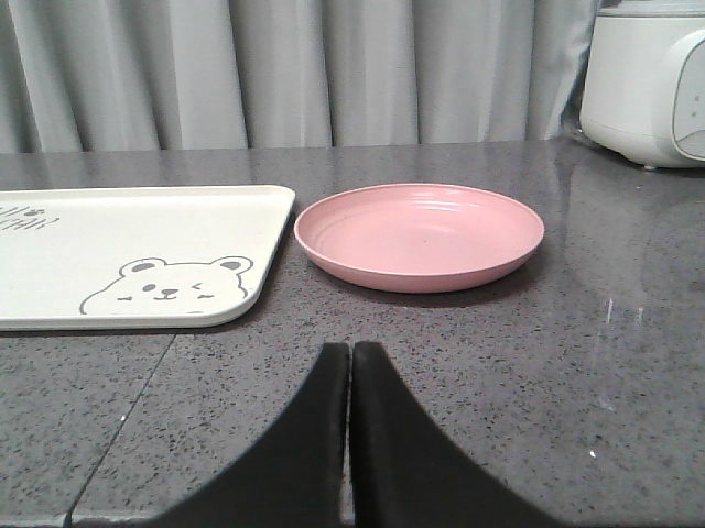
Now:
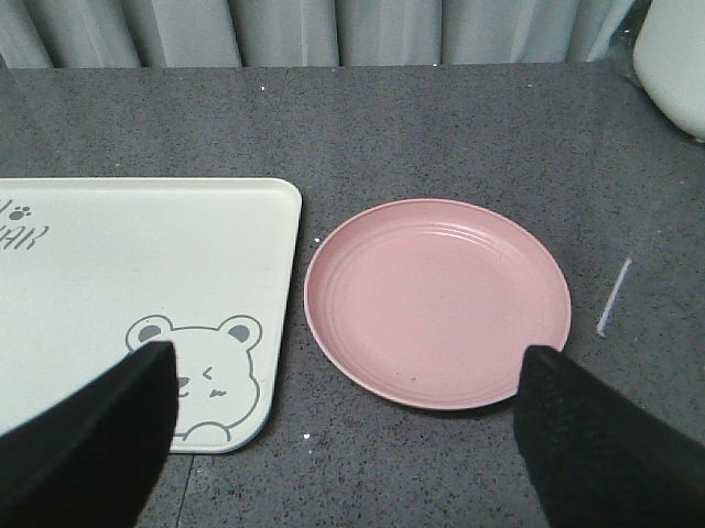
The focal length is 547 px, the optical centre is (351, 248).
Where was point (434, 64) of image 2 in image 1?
[413, 143]
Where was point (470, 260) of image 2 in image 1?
[450, 221]
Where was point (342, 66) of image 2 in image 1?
[334, 146]
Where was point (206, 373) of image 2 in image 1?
[195, 286]
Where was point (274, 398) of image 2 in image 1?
[261, 297]
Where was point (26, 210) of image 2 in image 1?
[41, 211]
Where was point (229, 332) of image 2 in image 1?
[221, 265]
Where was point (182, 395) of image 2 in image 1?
[170, 298]
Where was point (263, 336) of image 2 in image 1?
[254, 265]
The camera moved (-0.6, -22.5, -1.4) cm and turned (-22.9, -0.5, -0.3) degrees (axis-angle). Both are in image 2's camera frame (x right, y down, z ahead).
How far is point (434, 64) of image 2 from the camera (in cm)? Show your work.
Same point in image 1: (413, 143)
Lens distortion: small
With the camera's turn undone = (413, 143) rotated by (22.9, 0.5, 0.3) degrees = (431, -118)
Shift in y = -118 − 64 = -182 px
Pixels from centre = -118 − 248 = -366 px
Depth = (focal length × move down − pixels from centre × move ahead) / shift = (547 × (-22.5) − (-366) × (-1.4)) / (-182) = (-12307.5 − 512.4) / (-182) = -12819.9 / (-182) = 70.4 cm
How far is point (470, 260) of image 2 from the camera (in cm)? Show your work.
Same point in image 1: (450, 221)
Lens distortion: small
With the camera's turn undone = (450, 221) rotated by (22.9, 0.5, 0.3) degrees = (467, -15)
Shift in y = -15 − 260 = -275 px
Pixels from centre = -15 − 248 = -263 px
Depth = (focal length × move down − pixels from centre × move ahead) / shift = (547 × (-22.5) − (-263) × (-1.4)) / (-275) = (-12307.5 − 368.2) / (-275) = -12675.7 / (-275) = 46.1 cm
